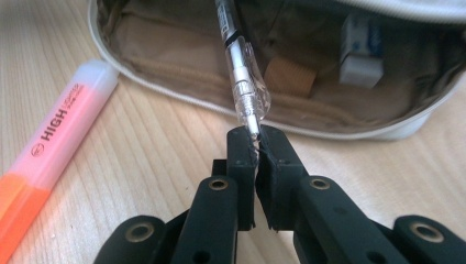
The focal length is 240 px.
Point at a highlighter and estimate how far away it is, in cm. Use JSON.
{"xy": [28, 180], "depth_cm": 12.1}
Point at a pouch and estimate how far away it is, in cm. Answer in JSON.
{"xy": [157, 39], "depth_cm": 16.1}
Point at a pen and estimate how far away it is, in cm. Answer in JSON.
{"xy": [251, 96], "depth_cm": 9.9}
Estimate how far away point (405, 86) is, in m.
0.125
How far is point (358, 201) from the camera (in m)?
0.113
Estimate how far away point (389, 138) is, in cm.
11.8
